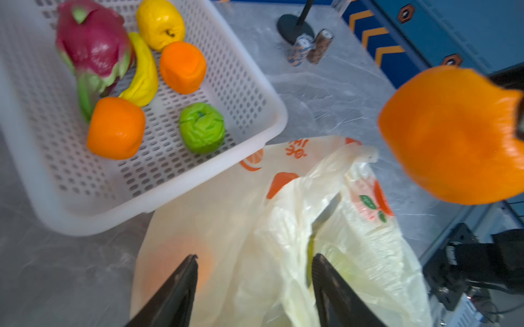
- If the camera pans left, will the dragon fruit @ (93,42) drift toward the middle of the frame?
- Yes
- For the green fruit @ (202,128) to have a larger x coordinate than the dragon fruit @ (93,42), which way must the x-axis increase across the image: left or right?
- Right
- If the orange @ (117,126) were moved to the opposite side of the gripper, would it then be to the left of the gripper from the camera's view?
- No
